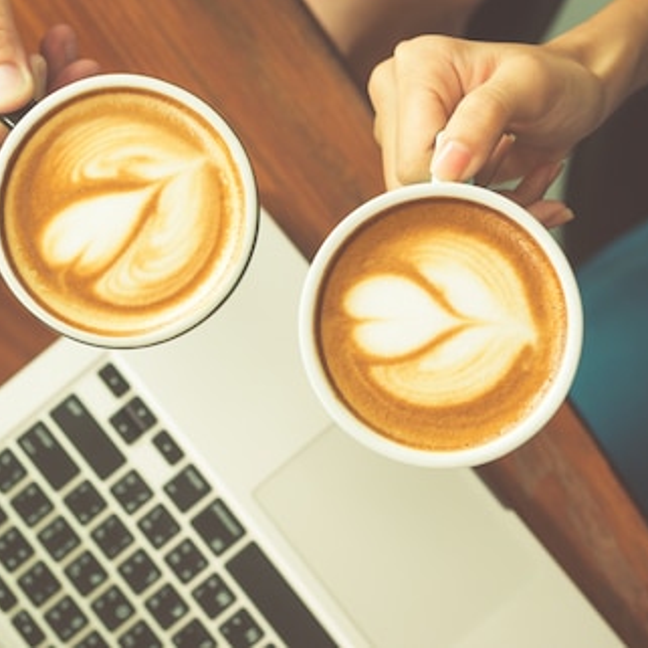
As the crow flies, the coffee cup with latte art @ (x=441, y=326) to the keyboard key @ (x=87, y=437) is 145 mm.
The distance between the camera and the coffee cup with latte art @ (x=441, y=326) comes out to 555 mm.
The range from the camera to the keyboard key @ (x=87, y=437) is 582 mm.
